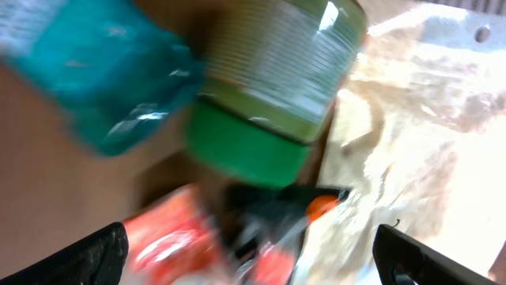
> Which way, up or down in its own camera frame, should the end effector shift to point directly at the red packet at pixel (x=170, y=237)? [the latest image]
down
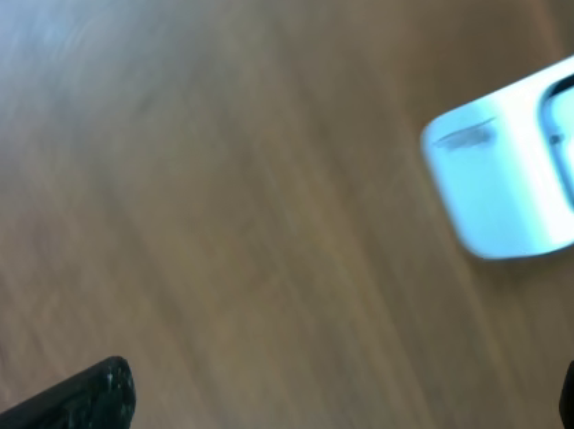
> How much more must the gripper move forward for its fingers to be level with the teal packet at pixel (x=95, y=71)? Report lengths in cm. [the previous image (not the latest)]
6.8
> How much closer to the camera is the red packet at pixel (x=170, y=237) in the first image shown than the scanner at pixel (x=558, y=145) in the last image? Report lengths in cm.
6.5
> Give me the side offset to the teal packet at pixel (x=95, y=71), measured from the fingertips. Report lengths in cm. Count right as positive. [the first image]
-8.4
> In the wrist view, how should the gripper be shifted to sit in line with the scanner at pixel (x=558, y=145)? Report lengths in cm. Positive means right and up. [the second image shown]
(10.5, 1.2)
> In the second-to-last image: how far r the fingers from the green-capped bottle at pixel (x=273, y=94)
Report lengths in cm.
5.9
